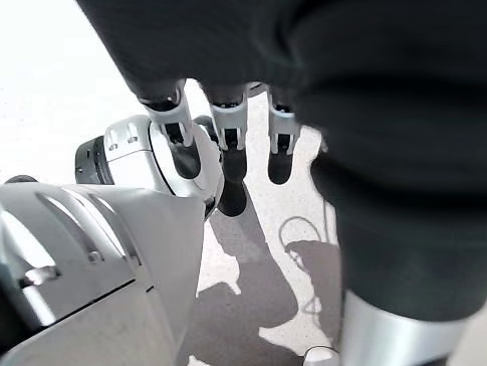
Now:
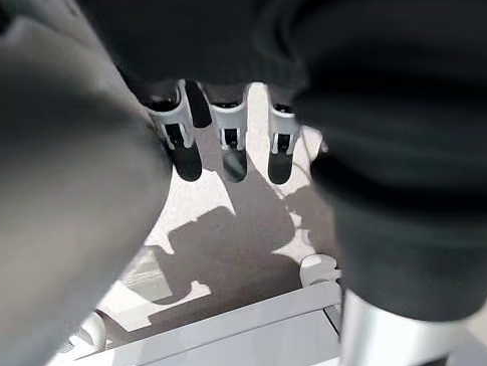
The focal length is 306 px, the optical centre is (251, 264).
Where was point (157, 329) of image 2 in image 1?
out of view
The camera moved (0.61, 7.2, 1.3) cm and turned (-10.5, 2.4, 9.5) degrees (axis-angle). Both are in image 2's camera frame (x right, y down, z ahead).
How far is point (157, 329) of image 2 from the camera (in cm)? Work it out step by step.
Match in image 1: out of view, so can't triangulate
Depth by eye ≈ 81.5 cm
